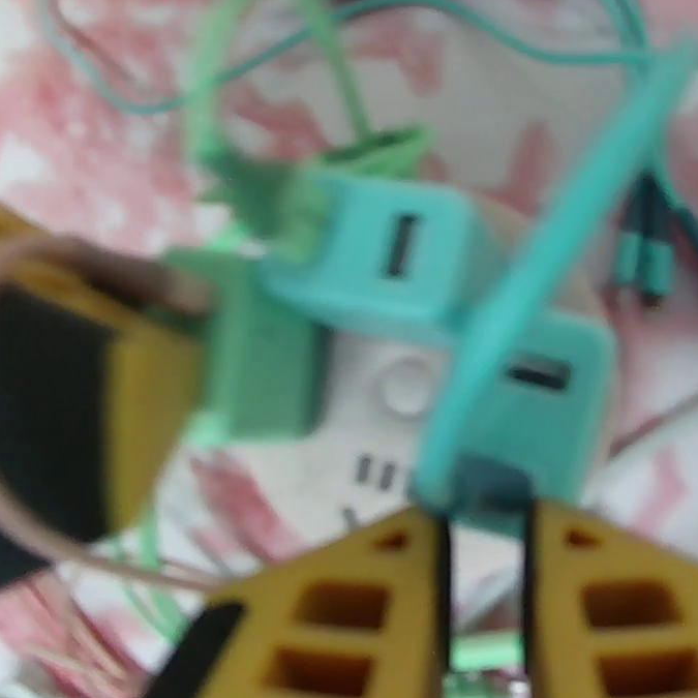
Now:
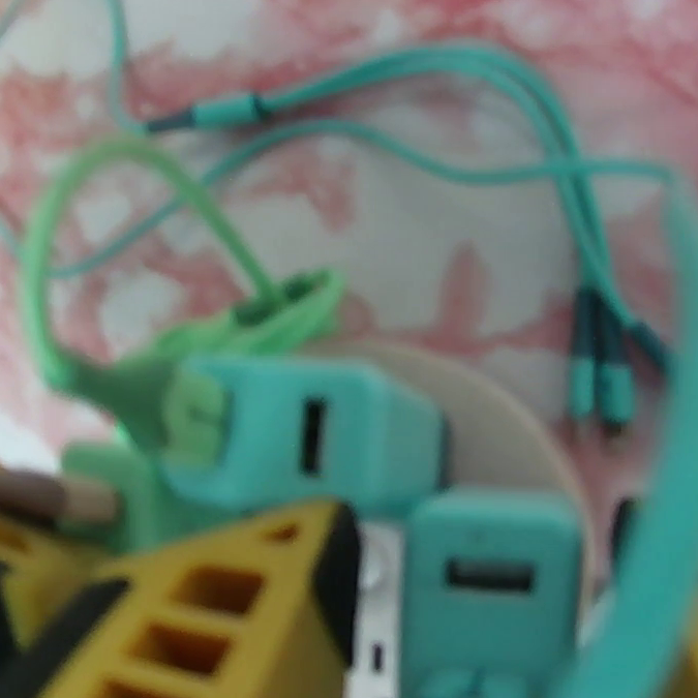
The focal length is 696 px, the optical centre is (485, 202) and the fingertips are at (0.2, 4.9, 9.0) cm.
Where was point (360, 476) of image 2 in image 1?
[436, 281]
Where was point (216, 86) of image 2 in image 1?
out of view
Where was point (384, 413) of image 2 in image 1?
[465, 231]
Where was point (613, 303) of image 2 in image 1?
[665, 188]
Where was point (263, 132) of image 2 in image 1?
[361, 0]
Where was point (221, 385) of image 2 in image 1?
[329, 191]
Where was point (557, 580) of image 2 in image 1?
[589, 383]
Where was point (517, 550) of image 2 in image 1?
[560, 351]
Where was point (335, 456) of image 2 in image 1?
[418, 263]
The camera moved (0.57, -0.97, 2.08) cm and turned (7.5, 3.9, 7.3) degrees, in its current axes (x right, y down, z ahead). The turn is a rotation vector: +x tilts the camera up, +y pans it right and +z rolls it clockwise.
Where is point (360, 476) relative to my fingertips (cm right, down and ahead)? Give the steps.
Same point in image 1: (436, 281)
Lens distortion: too large to triangulate
Depth by eye ≈ 9.6 cm
Right of the camera ≈ -1.9 cm
Down from the camera ≈ 4.1 cm
From the fingertips = (right, down, depth) − fingertips = (-1.9, 4.1, 9.6) − (0.2, 4.9, 9.0) = (-2.1, -0.8, 0.6) cm
Between the fingers? maybe
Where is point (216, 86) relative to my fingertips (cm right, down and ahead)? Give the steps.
Same point in image 1: out of view, so can't triangulate
Depth by eye ≈ 21.4 cm
Right of the camera ≈ -8.9 cm
Down from the camera ≈ -3.8 cm
From the fingertips = (right, down, depth) − fingertips = (-8.9, -3.8, 21.4) − (0.2, 4.9, 9.0) = (-9.1, -8.7, 12.4) cm
Between the fingers? no
